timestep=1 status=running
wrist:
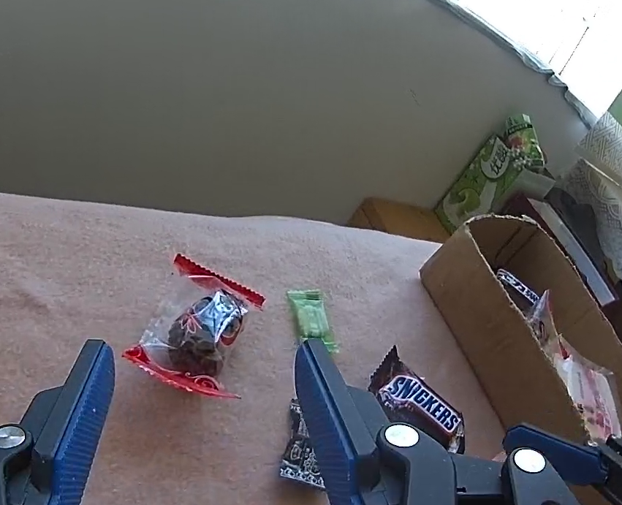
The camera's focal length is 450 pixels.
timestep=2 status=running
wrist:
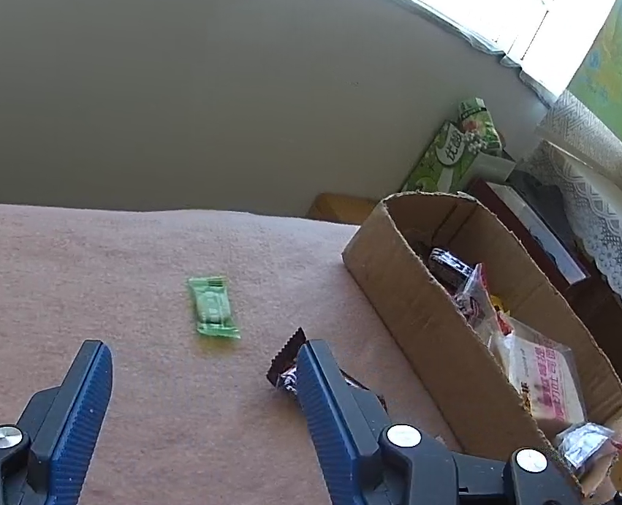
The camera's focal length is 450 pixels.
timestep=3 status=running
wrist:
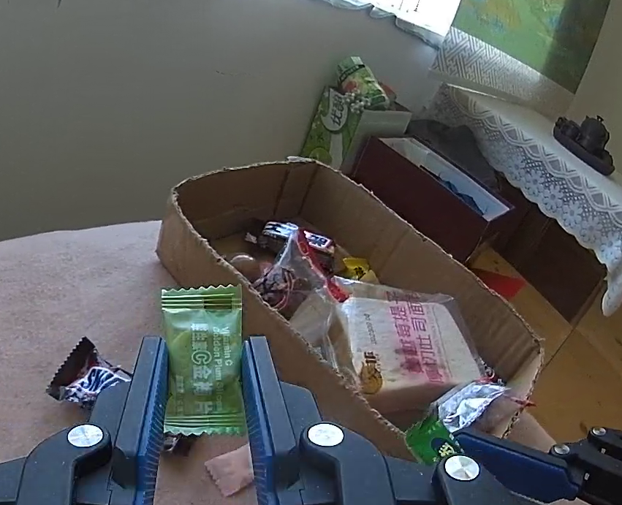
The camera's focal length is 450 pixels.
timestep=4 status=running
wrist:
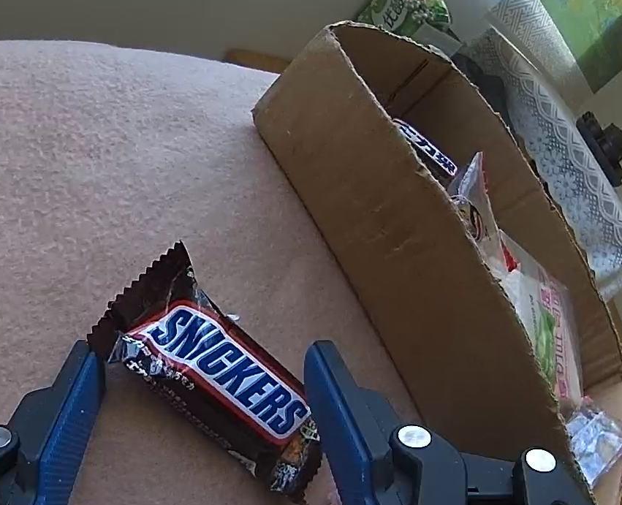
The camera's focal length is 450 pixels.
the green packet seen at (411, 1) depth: 69.5 cm
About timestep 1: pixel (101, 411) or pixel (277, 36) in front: Pixel (101, 411)
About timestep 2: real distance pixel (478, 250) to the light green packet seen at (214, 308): 28.5 cm
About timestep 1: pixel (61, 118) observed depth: 55.4 cm
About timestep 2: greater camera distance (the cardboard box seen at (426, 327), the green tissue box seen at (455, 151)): The green tissue box
